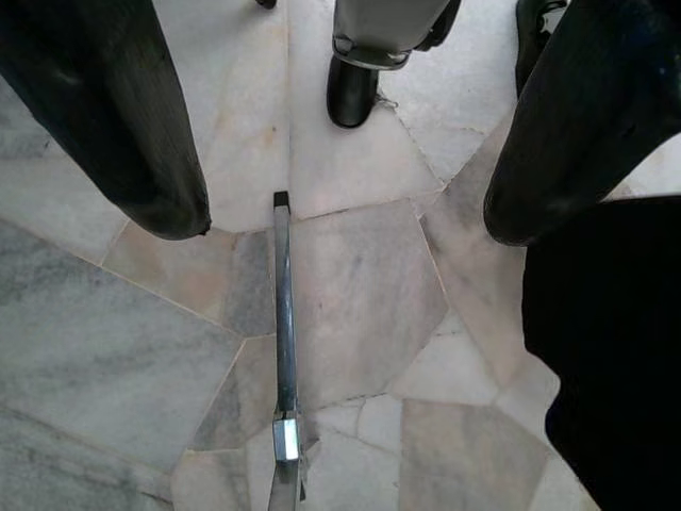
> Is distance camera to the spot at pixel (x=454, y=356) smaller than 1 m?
yes
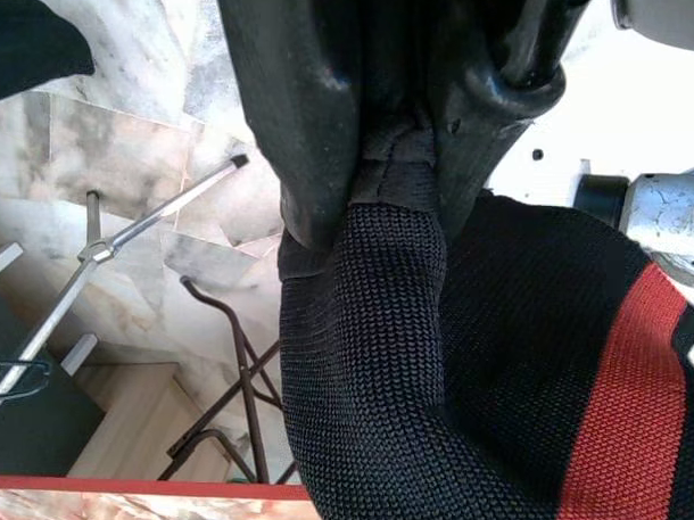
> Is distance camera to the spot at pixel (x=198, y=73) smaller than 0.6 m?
no
